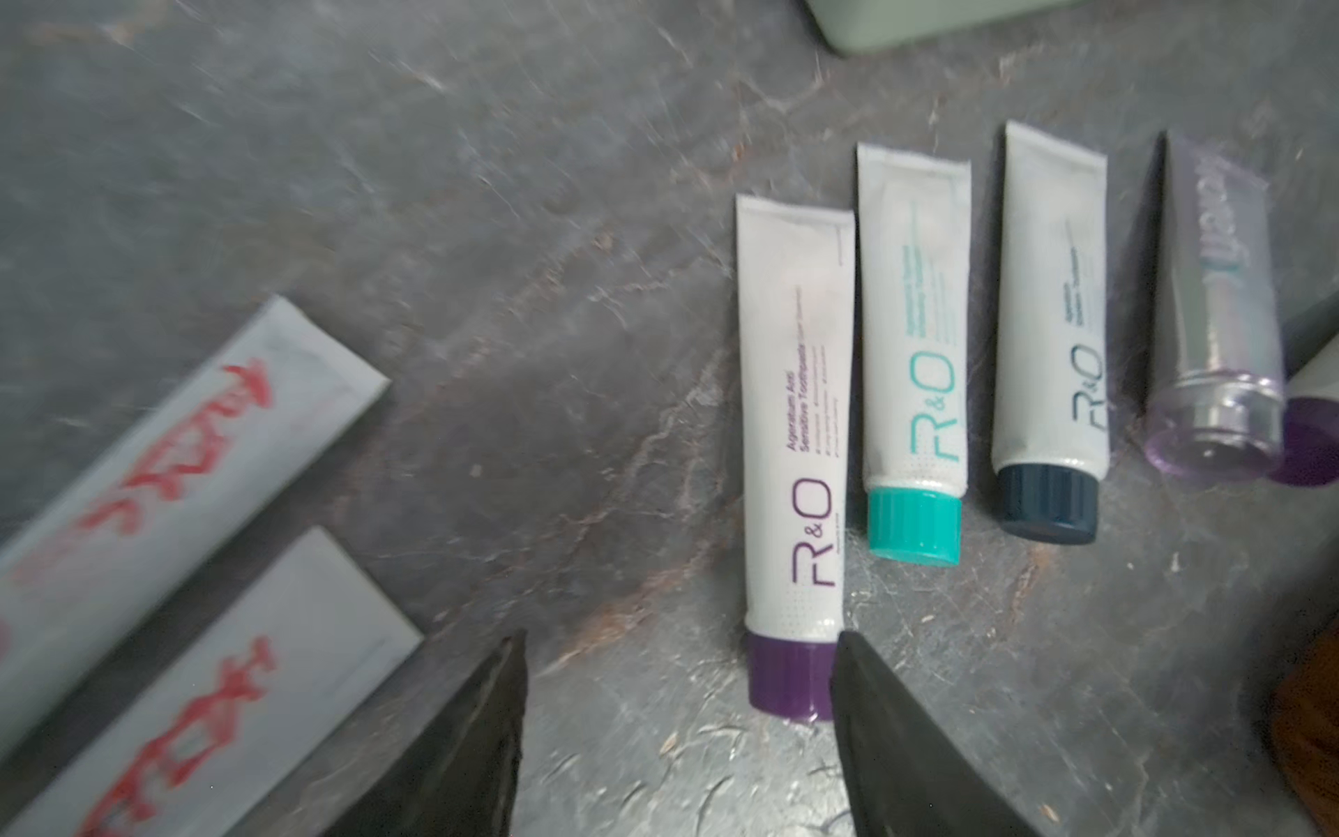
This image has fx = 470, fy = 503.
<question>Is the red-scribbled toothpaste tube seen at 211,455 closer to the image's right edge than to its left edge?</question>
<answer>no</answer>
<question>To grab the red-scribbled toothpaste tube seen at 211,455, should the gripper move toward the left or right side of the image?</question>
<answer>left</answer>
